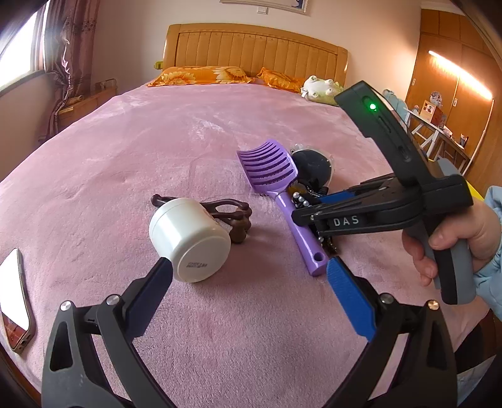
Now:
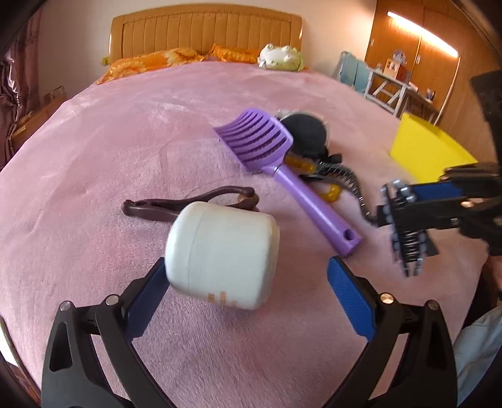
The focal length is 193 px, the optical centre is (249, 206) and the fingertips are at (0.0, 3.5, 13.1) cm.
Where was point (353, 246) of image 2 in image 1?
[319, 266]
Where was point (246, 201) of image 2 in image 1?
[238, 212]
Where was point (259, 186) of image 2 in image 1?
[261, 206]
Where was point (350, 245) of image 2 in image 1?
[317, 265]
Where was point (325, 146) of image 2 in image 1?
[328, 182]
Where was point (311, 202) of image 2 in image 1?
[297, 225]
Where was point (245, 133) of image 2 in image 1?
[261, 160]
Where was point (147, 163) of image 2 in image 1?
[179, 170]
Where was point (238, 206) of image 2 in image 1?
[231, 214]
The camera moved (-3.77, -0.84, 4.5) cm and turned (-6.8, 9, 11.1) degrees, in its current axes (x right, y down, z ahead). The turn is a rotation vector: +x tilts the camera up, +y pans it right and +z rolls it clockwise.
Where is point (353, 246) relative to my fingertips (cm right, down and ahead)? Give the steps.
Same point in image 1: (319, 266)
Lens distortion: too large to triangulate
Estimated depth ≈ 14.1 cm
Right of the camera ≈ 8.7 cm
Down from the camera ≈ 3.3 cm
From the fingertips = (right, down, depth) - fingertips = (8.7, 3.3, 14.1) - (0.0, 3.5, 13.1) = (8.7, -0.2, 1.0) cm
Between the fingers? no
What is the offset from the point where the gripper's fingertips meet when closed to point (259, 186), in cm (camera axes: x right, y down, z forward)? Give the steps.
Same point in image 1: (261, 206)
Lens distortion: small
Corrected for the turn = (261, 206) rotated by (6.8, -9, -11.1) degrees = (228, 184)
Parallax in x = 228 - 259 = -31 px
Pixels from centre = 228 - 249 = -21 px
Depth = (focal length × move right - pixels from centre × move ahead) / parallax = (193 × (-3.77) - (-21) × 4.5) / (-31) = (-727.61 - (-94.5)) / (-31) = -633.11 / (-31) = 20.4 cm
Right of the camera = (x - centre x) × depth / focal length = (259 - 249) × 20.4 / 193 = 1.1 cm
Down from the camera = (y - centre y) × depth / focal length = (186 - 206) × 20.4 / 193 = -2.1 cm
From the fingertips = (right, down, depth) - fingertips = (1.1, -2.1, 20.4) - (0.0, 3.5, 13.1) = (1.1, -5.6, 7.3) cm
Between the fingers? no
